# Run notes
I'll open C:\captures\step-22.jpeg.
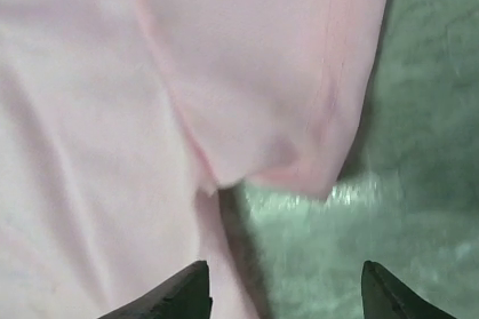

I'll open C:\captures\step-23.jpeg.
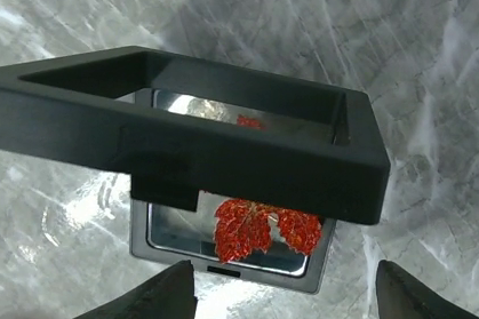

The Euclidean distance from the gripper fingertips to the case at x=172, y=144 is nine centimetres.
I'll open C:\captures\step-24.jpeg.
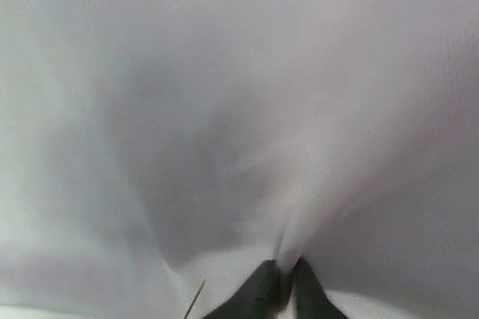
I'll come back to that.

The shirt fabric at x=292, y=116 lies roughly five centimetres from the fingertips.
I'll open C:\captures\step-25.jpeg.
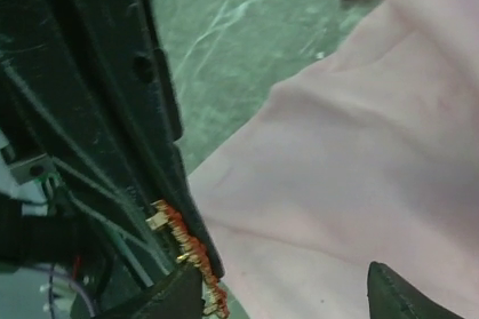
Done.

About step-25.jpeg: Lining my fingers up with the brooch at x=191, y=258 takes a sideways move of three centimetres to the left.
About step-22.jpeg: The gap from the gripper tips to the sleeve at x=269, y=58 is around eight centimetres.
